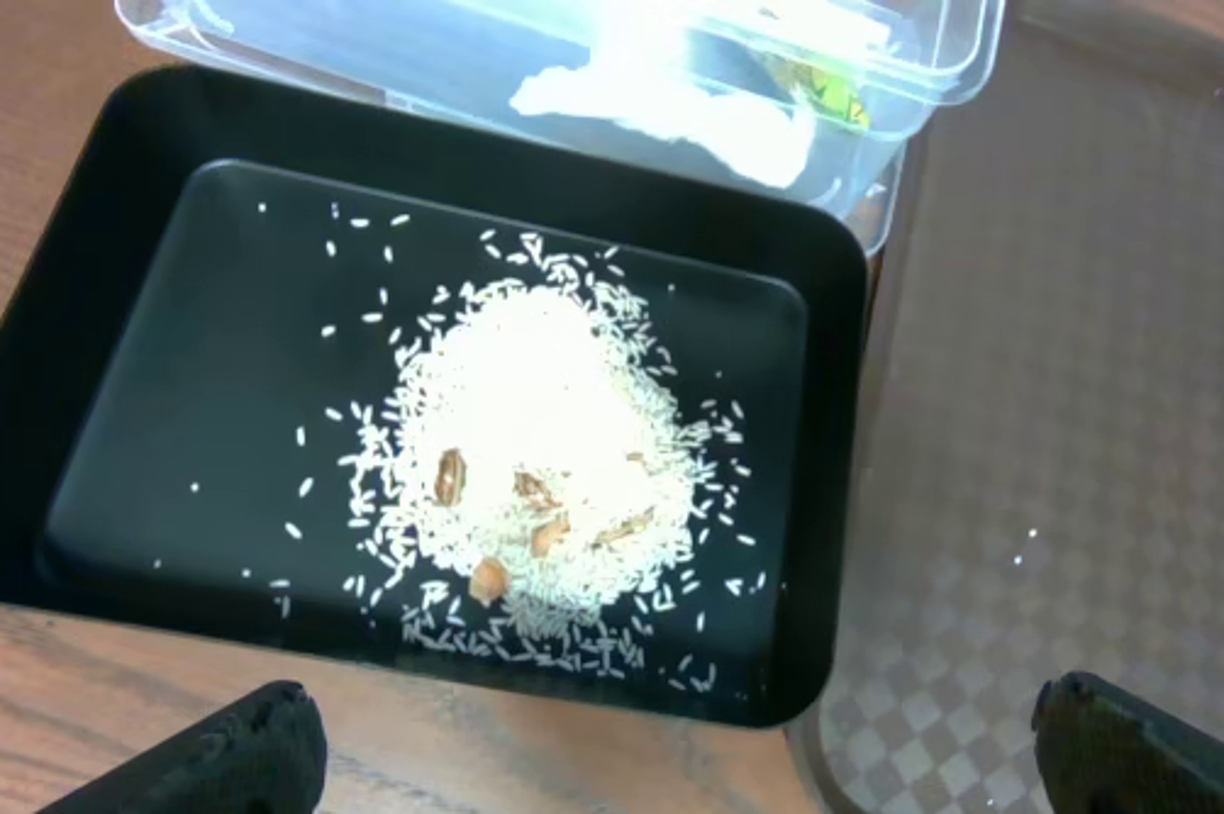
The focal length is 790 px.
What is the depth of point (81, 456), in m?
0.27
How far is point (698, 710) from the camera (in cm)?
27.2
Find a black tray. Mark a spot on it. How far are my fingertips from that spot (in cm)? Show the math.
Where the fingertips would meet: at (665, 721), depth ≈ 9.5 cm
Black tray: at (157, 374), depth ≈ 28.1 cm
Ahead = object depth - fingertip depth = 28.1 - 9.5 = 18.6 cm
Right of the fingertips ≈ -18.4 cm
Down from the fingertips ≈ -5.8 cm
Straight-line distance = √(ahead² + right² + down²) = √(18.6² + (-18.4)² + (-5.8)²) = 26.8 cm
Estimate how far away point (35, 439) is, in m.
0.26
